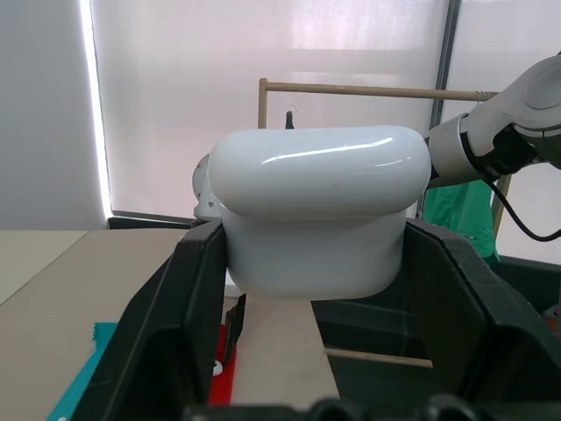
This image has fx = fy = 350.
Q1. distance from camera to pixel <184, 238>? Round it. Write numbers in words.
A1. nine centimetres

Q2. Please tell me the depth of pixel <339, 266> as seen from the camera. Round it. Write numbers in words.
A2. nine centimetres

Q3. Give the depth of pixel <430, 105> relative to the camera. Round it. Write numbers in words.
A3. one hundred nine centimetres

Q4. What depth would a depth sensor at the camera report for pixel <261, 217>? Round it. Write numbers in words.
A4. eight centimetres

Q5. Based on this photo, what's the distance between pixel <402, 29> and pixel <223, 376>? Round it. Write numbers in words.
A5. one hundred twelve centimetres

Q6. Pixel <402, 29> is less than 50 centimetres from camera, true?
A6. no

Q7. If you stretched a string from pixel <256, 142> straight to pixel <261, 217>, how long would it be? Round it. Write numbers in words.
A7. two centimetres

